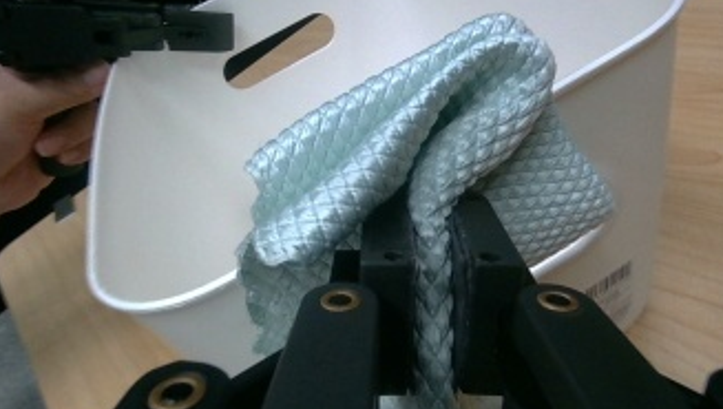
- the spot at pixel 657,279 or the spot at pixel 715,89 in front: the spot at pixel 657,279
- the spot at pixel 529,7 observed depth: 22.2 cm
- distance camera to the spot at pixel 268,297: 10.2 cm
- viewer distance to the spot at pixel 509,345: 7.3 cm
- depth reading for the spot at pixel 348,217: 9.0 cm
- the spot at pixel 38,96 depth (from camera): 25.9 cm
